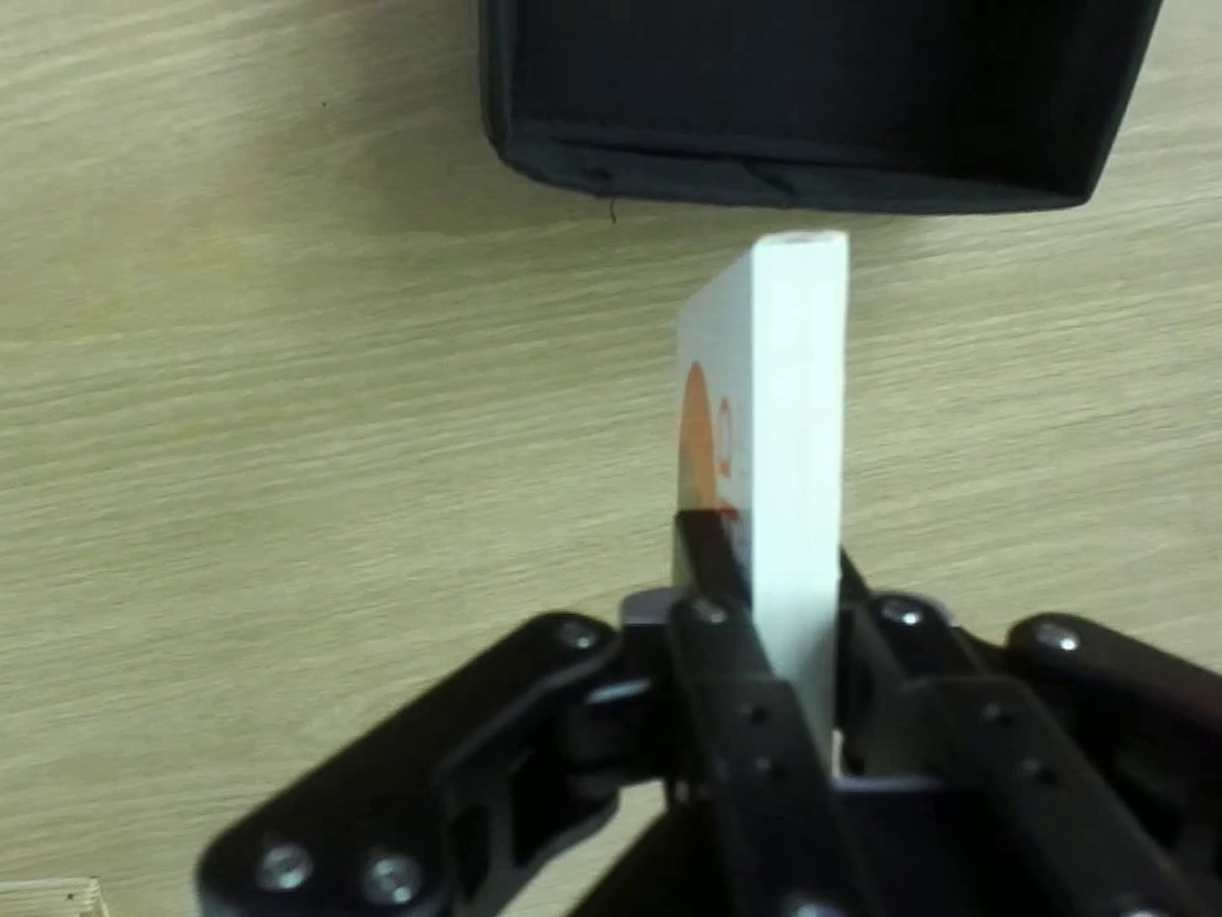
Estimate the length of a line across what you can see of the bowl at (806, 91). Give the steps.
Physical span ~ 17.4 cm
Opposite edges: (481, 107), (1127, 107)
Span in the image = 1127 - 481 = 646 px
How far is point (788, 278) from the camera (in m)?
0.125
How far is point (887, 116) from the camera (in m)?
0.297
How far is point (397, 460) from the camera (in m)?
0.333
